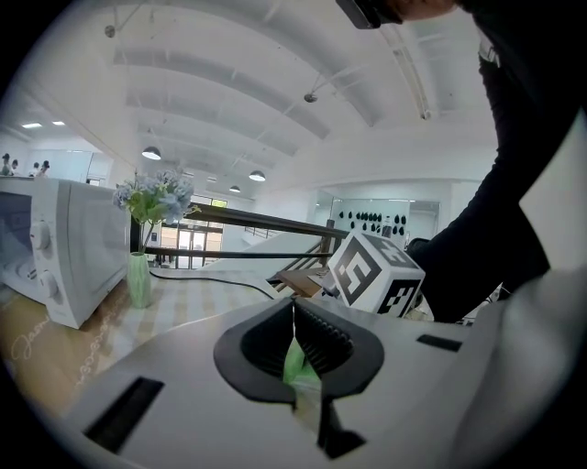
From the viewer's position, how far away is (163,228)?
4.428 m

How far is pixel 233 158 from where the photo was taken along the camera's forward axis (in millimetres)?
4189

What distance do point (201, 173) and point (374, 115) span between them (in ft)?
18.366

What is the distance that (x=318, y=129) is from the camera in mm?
2969

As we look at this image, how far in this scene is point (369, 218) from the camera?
4.014 metres

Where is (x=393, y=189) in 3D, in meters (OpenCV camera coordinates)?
(2.654, -1.111, 3.050)

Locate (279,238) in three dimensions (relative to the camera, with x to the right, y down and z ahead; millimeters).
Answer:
(-216, 120, 2491)

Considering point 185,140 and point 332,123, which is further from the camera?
point 185,140

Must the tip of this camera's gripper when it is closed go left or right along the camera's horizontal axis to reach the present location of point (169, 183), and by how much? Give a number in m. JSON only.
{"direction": "left", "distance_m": 0.230}

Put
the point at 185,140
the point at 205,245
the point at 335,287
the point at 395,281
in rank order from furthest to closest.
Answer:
the point at 205,245
the point at 185,140
the point at 335,287
the point at 395,281

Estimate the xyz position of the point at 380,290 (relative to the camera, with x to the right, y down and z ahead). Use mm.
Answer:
(69, 46, 93)

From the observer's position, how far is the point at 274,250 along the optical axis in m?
2.394

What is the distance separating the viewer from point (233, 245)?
223.33 inches

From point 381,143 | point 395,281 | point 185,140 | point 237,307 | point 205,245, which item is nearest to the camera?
point 395,281

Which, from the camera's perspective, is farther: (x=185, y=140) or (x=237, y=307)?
(x=185, y=140)

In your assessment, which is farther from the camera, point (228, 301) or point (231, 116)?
point (231, 116)

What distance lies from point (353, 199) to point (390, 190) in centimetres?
132.9

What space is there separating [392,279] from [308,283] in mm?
581

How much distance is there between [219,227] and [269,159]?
348.2cm

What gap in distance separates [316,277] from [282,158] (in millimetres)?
4552

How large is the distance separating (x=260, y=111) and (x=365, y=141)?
2404 mm

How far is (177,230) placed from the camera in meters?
4.614

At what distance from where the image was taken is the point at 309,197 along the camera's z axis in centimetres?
381.2

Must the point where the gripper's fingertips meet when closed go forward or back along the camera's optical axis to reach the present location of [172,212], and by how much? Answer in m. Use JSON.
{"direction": "forward", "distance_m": 0.103}

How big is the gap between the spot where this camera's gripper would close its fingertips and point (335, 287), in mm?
59

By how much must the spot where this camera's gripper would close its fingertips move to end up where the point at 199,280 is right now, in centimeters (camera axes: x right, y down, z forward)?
(-32.1, 11.4, 30.3)

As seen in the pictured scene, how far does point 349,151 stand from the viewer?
2.778 m
